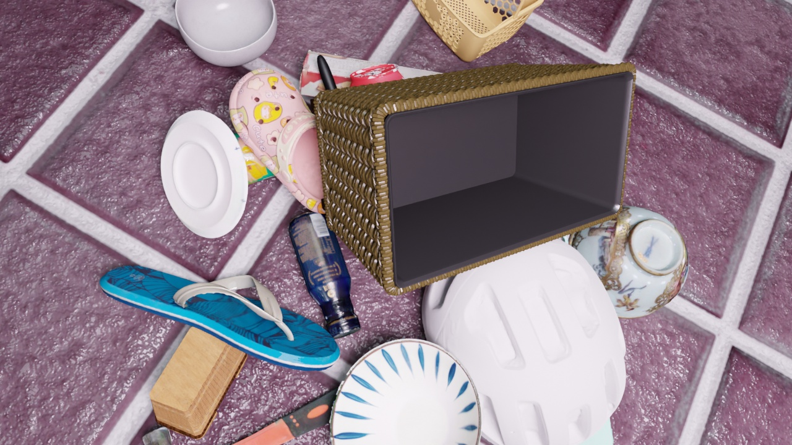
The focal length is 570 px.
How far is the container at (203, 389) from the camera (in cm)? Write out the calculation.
Edges: (218, 338), (168, 427)
Real span across the line of sight ≈ 11.5 cm
Apparent span = √((218 − 168)² + (427 − 338)²) = 102 px
Distance = focal length × real span ÷ apparent span = 570 × 11.5 ÷ 102 = 64.3 cm
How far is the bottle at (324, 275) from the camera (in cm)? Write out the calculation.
Edges: (304, 213), (347, 335)
Real span across the line of sight ≈ 16.3 cm
Apparent span = √((347 − 304)² + (335 − 213)²) = 129 px
Distance = focal length × real span ÷ apparent span = 570 × 16.3 ÷ 129 = 72.0 cm
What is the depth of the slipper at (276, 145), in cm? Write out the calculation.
Edges: (228, 103), (324, 212)
Real span across the line of sight ≈ 17.4 cm
Apparent span = √((324 − 228)² + (212 − 103)²) = 145 px
Distance = focal length × real span ÷ apparent span = 570 × 17.4 ÷ 145 = 68.4 cm
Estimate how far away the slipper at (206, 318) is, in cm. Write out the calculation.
Edges: (101, 277), (339, 356)
Real span across the line of sight ≈ 29.1 cm
Apparent span = √((339 − 101)² + (356 − 277)²) = 251 px
Distance = focal length × real span ÷ apparent span = 570 × 29.1 ÷ 251 = 66.1 cm
